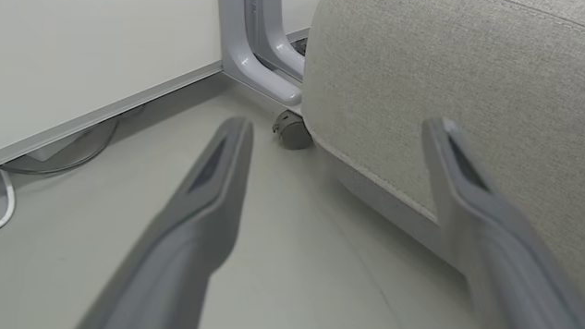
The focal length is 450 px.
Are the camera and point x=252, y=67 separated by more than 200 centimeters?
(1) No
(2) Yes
1

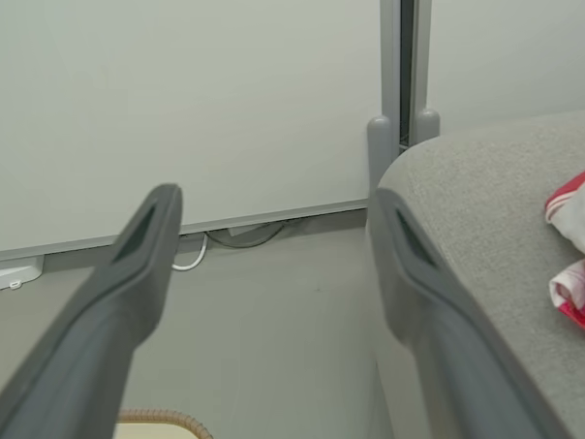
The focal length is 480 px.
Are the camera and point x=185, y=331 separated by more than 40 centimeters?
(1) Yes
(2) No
1

